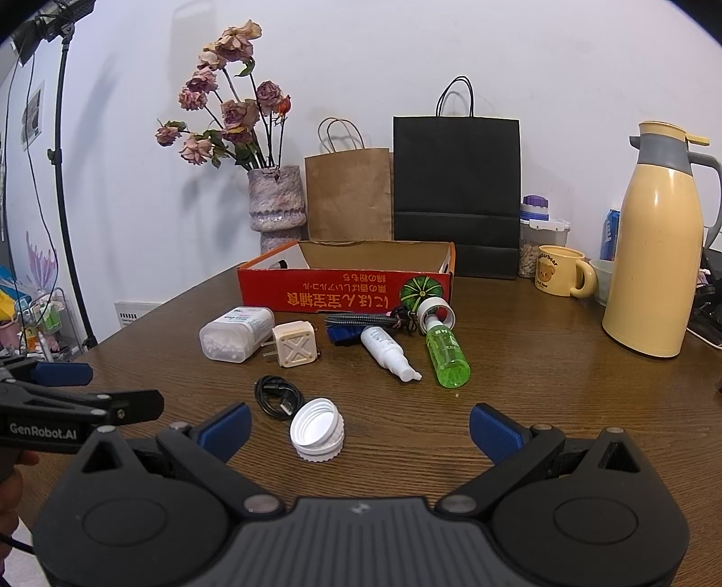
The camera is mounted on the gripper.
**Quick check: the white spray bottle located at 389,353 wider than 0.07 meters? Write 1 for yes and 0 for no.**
0

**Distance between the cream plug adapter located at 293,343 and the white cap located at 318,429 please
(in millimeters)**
~140 millimeters

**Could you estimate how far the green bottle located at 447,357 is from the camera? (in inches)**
~12.3 inches

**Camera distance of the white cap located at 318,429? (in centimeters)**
~23.3 centimeters

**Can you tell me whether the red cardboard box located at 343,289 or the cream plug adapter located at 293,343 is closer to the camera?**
The cream plug adapter

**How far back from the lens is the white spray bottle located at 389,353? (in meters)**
~0.336 meters

